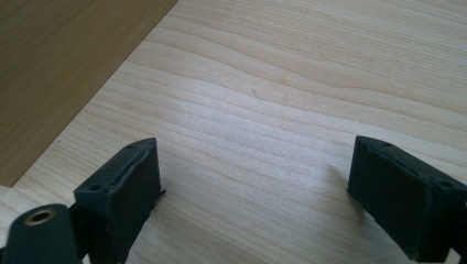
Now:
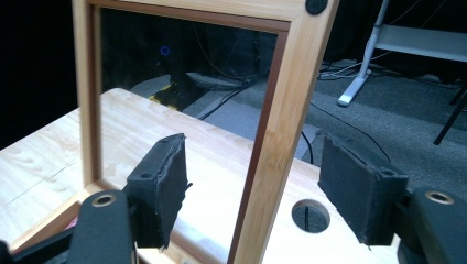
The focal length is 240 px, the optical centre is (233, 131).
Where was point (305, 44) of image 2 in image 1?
out of view
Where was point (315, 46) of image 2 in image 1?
out of view
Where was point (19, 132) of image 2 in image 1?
out of view
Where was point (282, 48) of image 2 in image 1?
out of view
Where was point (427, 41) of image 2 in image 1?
out of view
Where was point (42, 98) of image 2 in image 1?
out of view
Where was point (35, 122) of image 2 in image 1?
out of view
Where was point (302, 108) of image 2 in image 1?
out of view
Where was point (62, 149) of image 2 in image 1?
out of view
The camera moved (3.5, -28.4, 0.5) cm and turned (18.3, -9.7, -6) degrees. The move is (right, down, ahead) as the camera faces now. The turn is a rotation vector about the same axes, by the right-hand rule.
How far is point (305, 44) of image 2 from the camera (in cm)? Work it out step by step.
Match in image 1: out of view, so can't triangulate
Estimated depth ≈ 12.2 cm
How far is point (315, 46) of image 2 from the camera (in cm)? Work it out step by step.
Match in image 1: out of view, so can't triangulate
Estimated depth ≈ 12.0 cm
